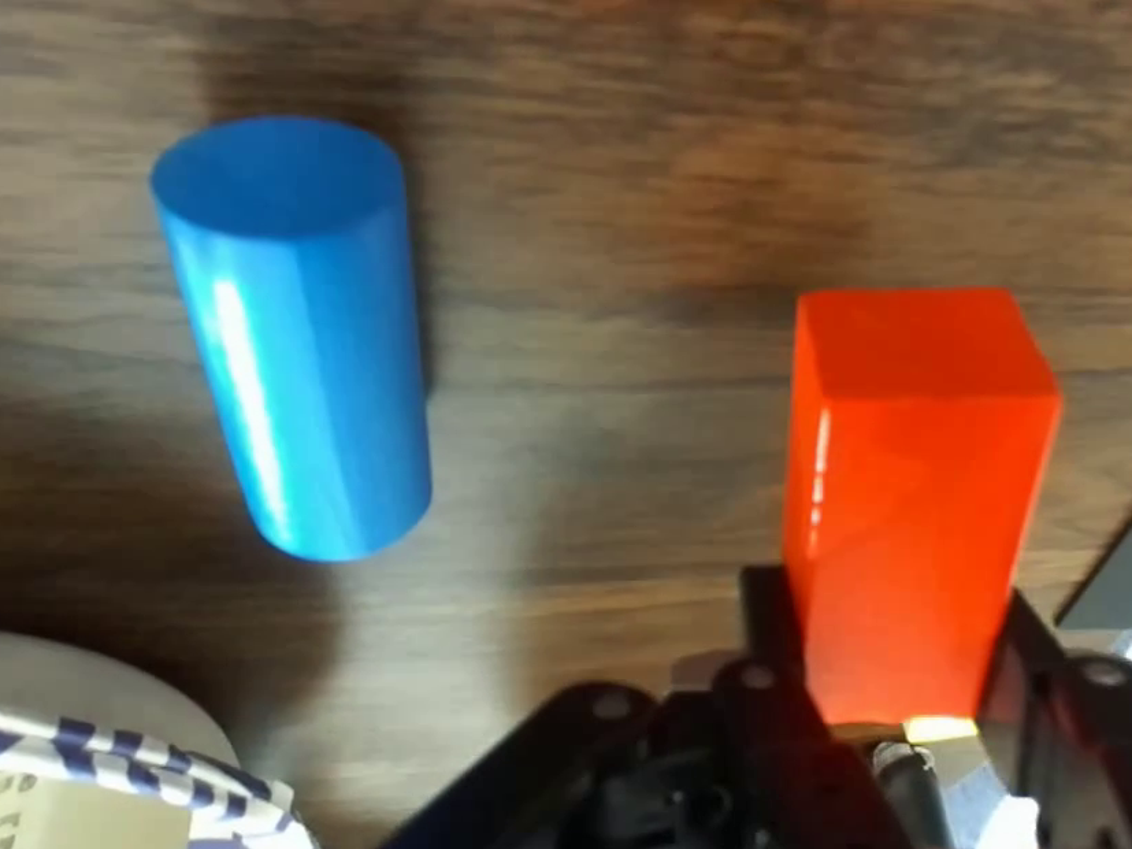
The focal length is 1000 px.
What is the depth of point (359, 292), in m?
0.126
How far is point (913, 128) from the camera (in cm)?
14.9
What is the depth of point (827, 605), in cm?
13.6
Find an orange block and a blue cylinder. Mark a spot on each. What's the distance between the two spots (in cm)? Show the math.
Orange block: pixel (925, 408), depth ≈ 11.7 cm
Blue cylinder: pixel (281, 186), depth ≈ 12.3 cm
Difference in the image plane ≈ 8.2 cm
Depth difference = 12.3 - 11.7 = 0.6 cm
Distance = sqrt(difference in the image plane^2 + depth difference^2) = sqrt(8.2^2 + 0.6^2) = 8.2 cm
